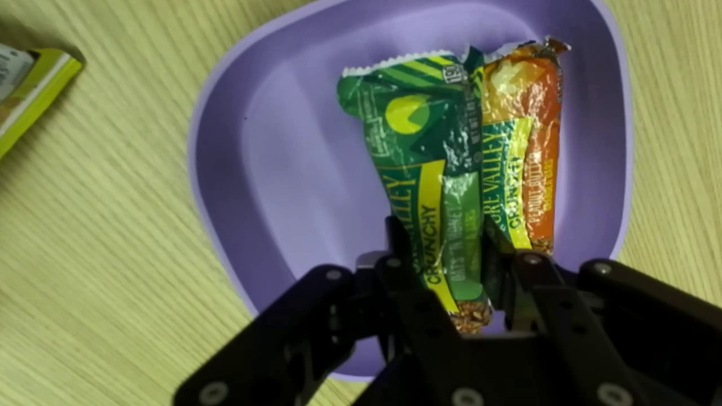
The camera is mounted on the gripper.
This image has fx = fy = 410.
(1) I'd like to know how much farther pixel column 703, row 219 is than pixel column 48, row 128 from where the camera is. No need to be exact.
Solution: about 70 mm
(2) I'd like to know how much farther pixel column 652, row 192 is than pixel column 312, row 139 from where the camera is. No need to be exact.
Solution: about 40 mm
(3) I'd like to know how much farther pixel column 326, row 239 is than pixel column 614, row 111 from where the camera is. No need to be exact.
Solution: about 35 mm
